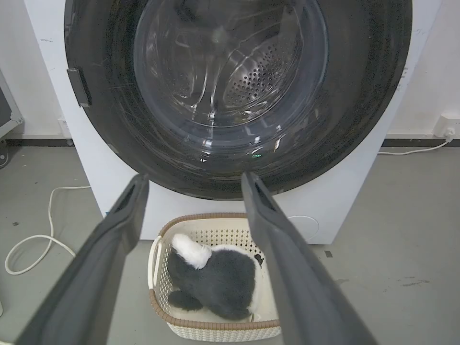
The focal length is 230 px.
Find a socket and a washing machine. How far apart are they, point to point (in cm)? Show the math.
Socket: pixel (451, 120), depth ≈ 90.7 cm
Washing machine: pixel (214, 89), depth ≈ 43.1 cm
Gap across the image ≈ 99.9 cm
Depth gap = 90.7 − 43.1 = 47.6 cm
Straight-line distance = √(gap across the image² + depth gap²) = √(99.9² + 47.6²) = 110.7 cm
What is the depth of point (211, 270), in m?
0.48
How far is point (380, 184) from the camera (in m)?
0.85
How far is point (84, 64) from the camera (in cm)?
34.6
